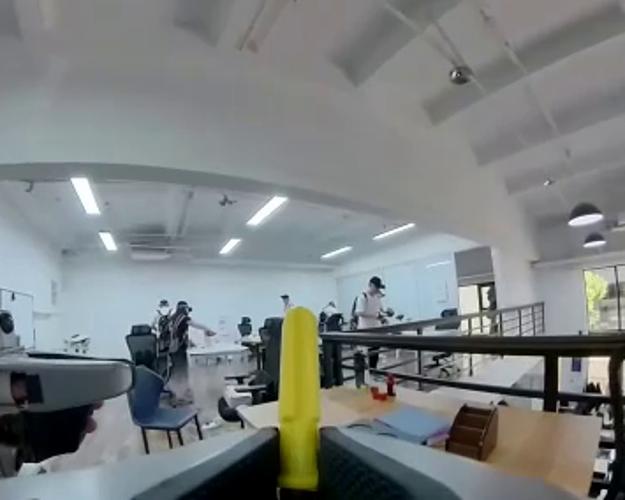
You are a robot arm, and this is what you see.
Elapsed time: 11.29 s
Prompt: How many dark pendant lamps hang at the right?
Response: There are two dark pendant lamps at the right.

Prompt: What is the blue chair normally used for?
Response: It is normally used for sitting on.

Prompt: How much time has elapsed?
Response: The elapsed time is 11.29 s.

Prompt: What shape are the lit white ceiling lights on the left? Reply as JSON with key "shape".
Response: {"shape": "rectangular"}

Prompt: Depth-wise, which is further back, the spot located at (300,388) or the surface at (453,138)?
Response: The surface at (453,138)

